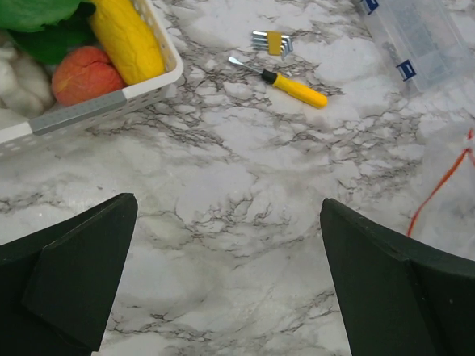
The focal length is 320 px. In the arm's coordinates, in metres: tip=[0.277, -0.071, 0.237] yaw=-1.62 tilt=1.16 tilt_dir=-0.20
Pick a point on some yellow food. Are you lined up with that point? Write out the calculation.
Yellow food: at (128, 40)
Going straight down, the gripper lands at: (170, 230)
Offset right in the image ≈ -0.058 m
Offset up in the image ≈ 0.170 m
Image right, in the arm's axes = (cos(yaw), sin(yaw)) = (cos(-1.62), sin(-1.62)) = (-0.049, -0.999)
Image up, in the arm's axes = (-sin(yaw), cos(yaw)) = (0.999, -0.049)
Move = offset right × image right + offset up × image up = -0.058 × (-0.049, -0.999) + 0.170 × (0.999, -0.049) = (0.173, 0.050) m
Goal = tip + move = (0.277, -0.071) + (0.173, 0.050) = (0.450, -0.021) m
Length of the move = √(0.173² + 0.050²) = 0.180 m
Lined up (within 0.02 m)? 0.180 ≥ 0.02, so no
